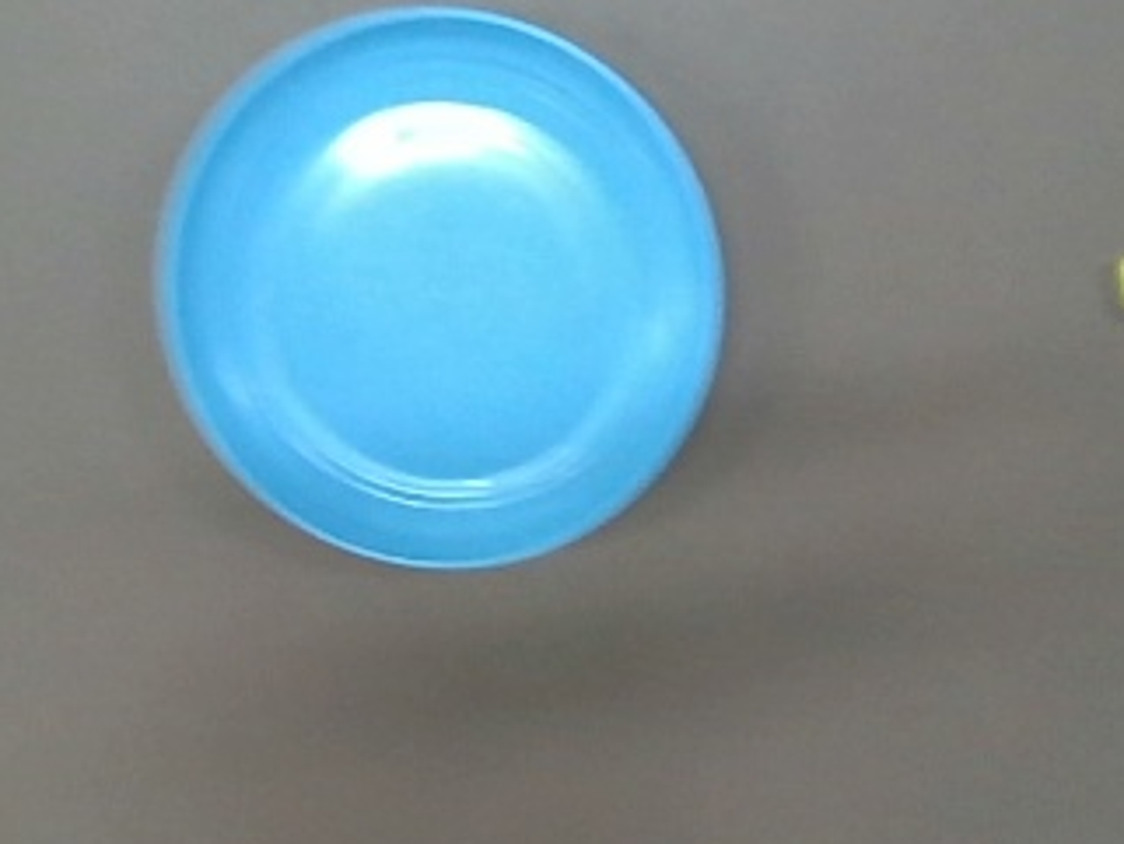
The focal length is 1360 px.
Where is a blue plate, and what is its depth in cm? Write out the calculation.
Position in the image: (442, 246)
Opposite edges: (238, 86), (640, 487)
Span in the image = sqrt((640 - 238)**2 + (487 - 86)**2) = 568 px
Actual span ~ 19.8 cm
Depth = focal length * actual span / span in the image = 1360 * 19.8 / 568 = 47.4 cm
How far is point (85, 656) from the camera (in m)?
0.545
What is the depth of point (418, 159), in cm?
48.5
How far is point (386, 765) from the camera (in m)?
0.554
